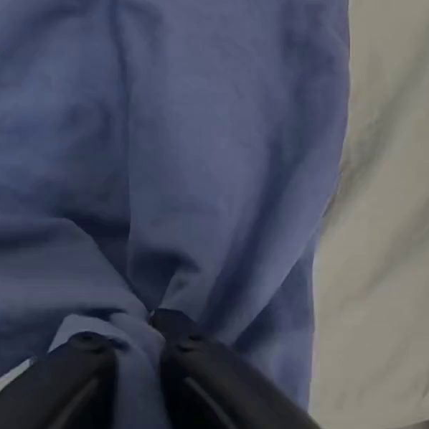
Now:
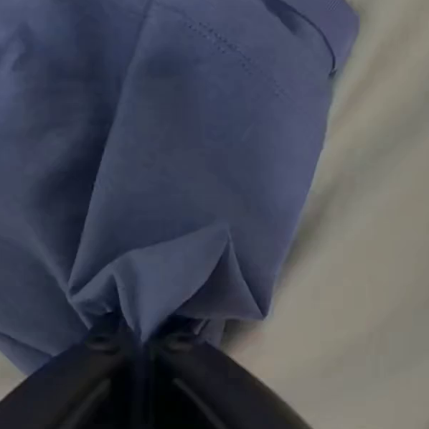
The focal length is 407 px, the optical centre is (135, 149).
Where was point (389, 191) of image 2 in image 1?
[418, 112]
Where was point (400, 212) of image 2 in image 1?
[428, 122]
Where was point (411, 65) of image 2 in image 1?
[407, 41]
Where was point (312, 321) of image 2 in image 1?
[404, 190]
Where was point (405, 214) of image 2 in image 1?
out of view
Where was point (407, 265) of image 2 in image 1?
out of view
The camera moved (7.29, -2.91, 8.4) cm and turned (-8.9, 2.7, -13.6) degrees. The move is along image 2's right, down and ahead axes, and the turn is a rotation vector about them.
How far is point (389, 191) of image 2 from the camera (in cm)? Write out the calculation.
Match in image 1: (418, 112)
Lens distortion: too large to triangulate
Depth: about 12.4 cm
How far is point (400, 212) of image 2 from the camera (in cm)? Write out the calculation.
Match in image 1: (428, 122)
Lens distortion: too large to triangulate
Depth: about 12.1 cm
